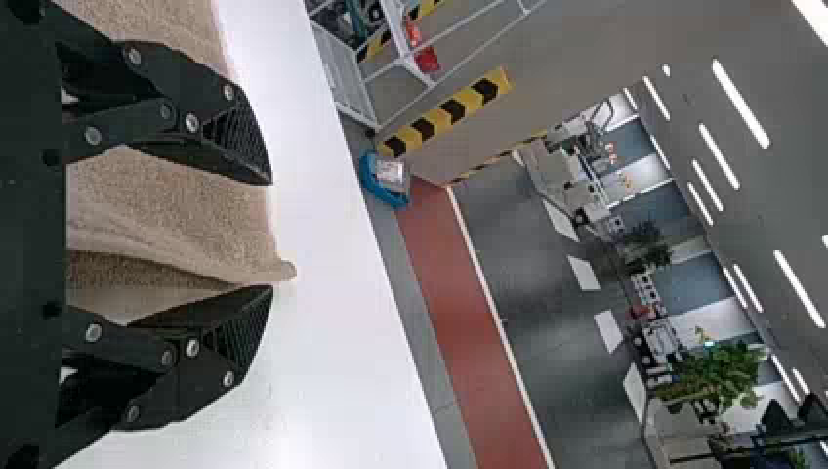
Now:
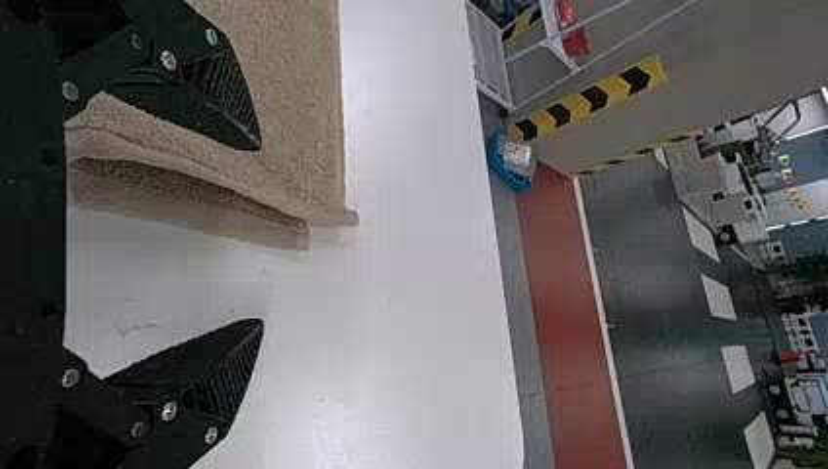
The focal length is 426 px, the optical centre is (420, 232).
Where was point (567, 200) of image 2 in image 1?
[444, 209]
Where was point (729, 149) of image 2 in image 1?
[568, 143]
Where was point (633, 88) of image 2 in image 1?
[485, 98]
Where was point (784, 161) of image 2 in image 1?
[609, 149]
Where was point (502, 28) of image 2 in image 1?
[356, 50]
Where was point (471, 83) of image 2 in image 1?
[331, 107]
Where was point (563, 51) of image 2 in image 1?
[417, 69]
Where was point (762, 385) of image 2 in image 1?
[628, 340]
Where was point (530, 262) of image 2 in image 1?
[420, 275]
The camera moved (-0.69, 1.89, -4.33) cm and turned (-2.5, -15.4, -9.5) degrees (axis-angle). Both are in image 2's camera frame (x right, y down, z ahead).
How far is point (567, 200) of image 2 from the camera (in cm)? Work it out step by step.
In image 1: (444, 209)
Lens distortion: small
Corrected for the turn = (444, 209) rotated by (2.5, 15.4, 9.5) degrees = (569, 203)
Disparity in y = 203 - 200 = 3 px, too small to triangulate
Depth by eye ≈ 281.0 cm
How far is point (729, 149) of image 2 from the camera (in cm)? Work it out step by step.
In image 1: (568, 143)
Lens distortion: small
Corrected for the turn = (568, 143) rotated by (2.5, 15.4, 9.5) degrees = (733, 149)
Disparity in x = 733 - 729 = 4 px, too small to triangulate
Depth by eye ≈ 734.7 cm
